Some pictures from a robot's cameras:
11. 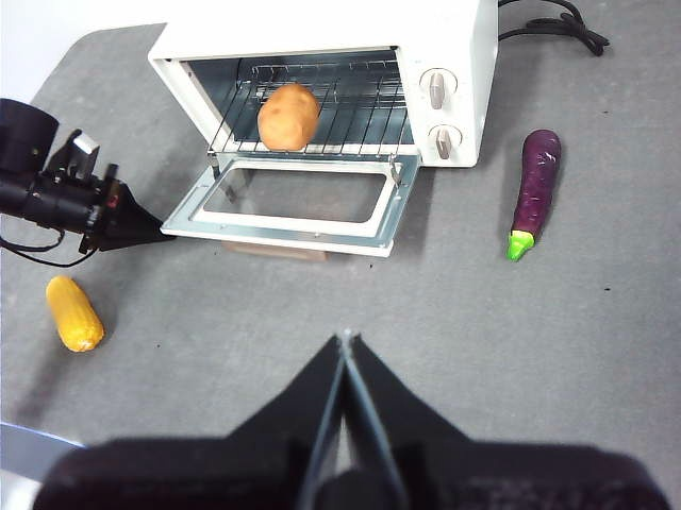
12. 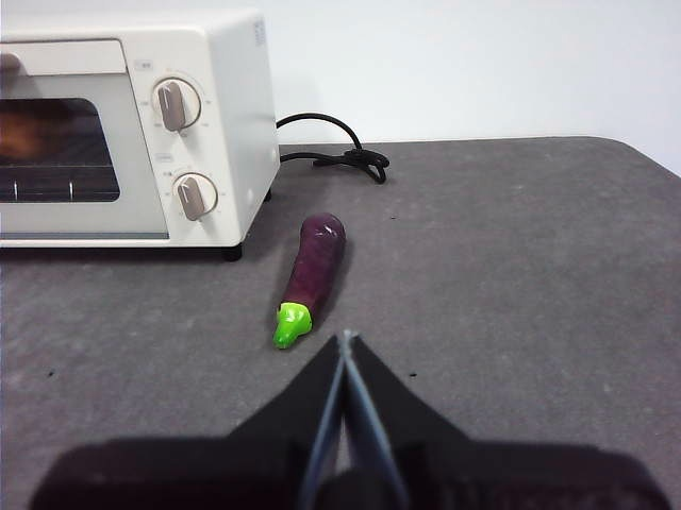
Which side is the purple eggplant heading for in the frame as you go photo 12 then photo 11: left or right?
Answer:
right
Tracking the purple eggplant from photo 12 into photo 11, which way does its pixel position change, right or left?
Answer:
right
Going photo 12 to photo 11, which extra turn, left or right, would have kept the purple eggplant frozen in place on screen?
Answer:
right
